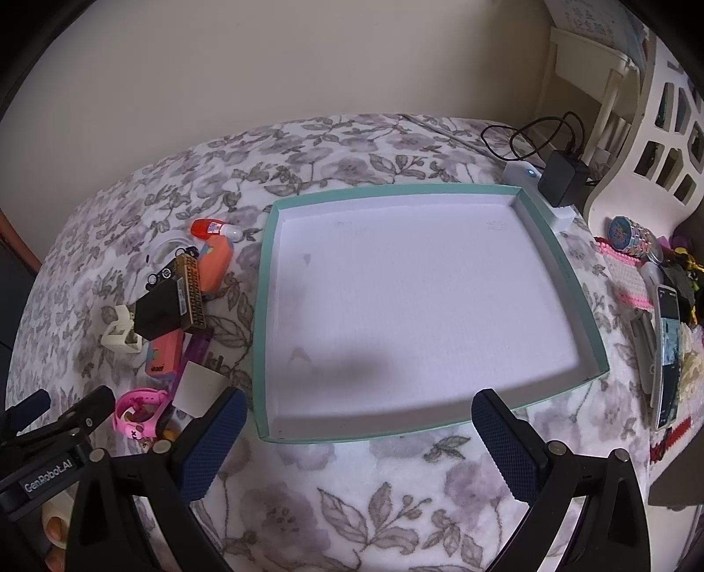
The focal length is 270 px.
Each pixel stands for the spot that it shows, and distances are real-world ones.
As the crow flies, the point at <315, 153> to the point at <423, 250> is 23.8 centimeters.
From the lens, the point at <398, 246> is about 25.8 centimeters away.
From the camera's viewpoint, the closer of the point at <312, 423> and the point at <276, 130> is the point at <312, 423>.
Of the point at <214, 328> and the point at <243, 467>, the one sitting further away is the point at <214, 328>.
The distance between the lens and the point at <423, 250> is 25.4 centimeters.
The camera sees the point at <315, 153> at a depth of 35.3 centimeters.
The point at <398, 246> lies at a distance from the point at <214, 328> of about 19.5 centimeters.
